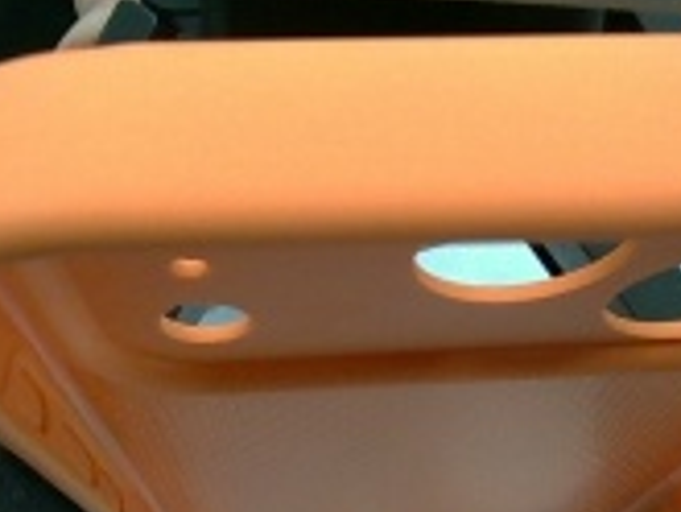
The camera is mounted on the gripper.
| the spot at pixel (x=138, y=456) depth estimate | 84mm. |
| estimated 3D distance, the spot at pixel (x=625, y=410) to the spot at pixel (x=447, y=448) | 17mm. |
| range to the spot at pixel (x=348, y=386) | 72mm. |
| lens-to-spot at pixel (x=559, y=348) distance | 72mm. |
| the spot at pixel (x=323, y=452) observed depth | 86mm. |
